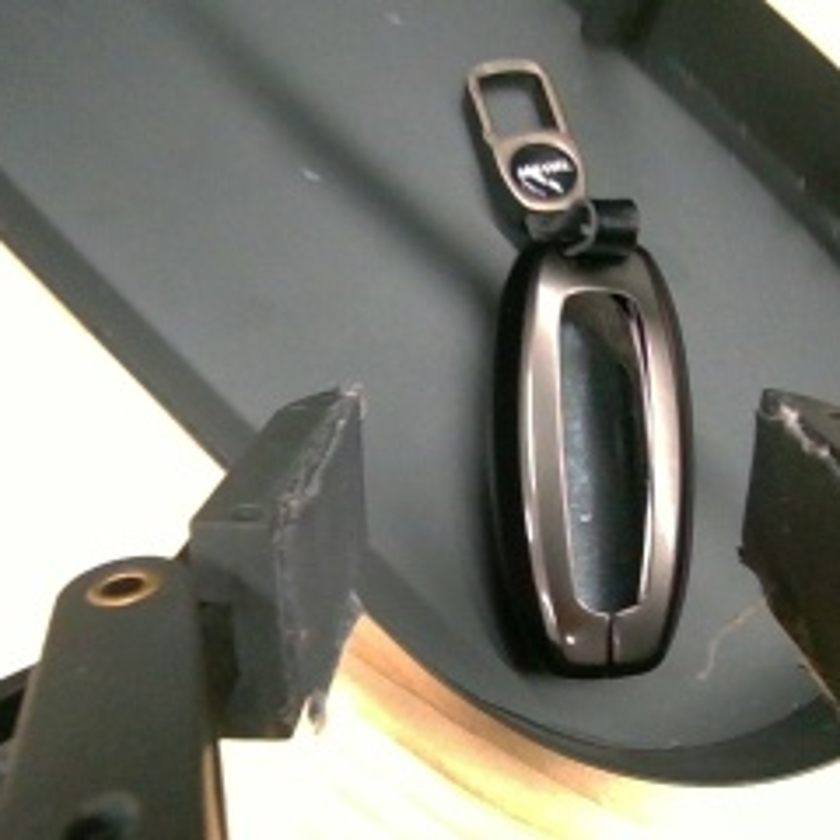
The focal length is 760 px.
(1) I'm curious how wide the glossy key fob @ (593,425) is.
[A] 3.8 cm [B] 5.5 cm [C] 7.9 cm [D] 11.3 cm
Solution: [A]
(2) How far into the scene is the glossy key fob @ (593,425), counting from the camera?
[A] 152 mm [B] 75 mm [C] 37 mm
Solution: [A]
